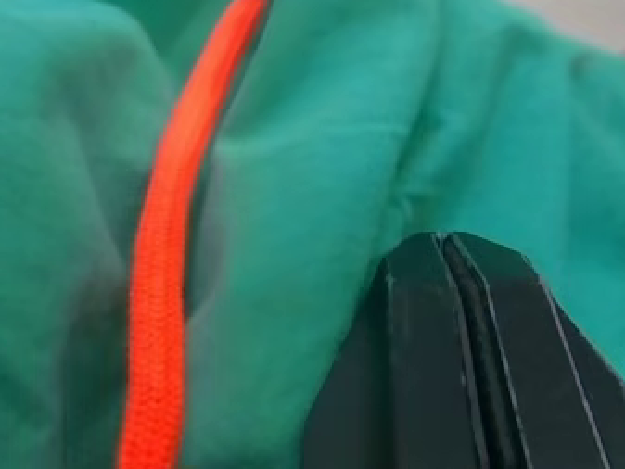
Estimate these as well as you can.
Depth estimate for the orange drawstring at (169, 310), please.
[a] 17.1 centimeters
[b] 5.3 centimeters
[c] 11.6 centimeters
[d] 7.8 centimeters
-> d
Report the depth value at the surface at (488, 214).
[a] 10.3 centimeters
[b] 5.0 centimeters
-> a
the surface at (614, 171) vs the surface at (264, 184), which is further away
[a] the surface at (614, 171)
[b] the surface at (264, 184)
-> a
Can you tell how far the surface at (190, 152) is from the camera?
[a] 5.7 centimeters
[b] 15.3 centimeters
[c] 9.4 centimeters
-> c
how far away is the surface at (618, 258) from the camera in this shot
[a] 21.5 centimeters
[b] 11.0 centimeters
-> b
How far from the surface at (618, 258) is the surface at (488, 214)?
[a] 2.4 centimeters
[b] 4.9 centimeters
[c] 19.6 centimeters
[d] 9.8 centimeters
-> a
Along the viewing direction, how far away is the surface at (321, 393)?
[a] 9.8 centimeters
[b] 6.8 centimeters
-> b
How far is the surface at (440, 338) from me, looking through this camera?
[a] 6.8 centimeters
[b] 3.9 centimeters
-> a
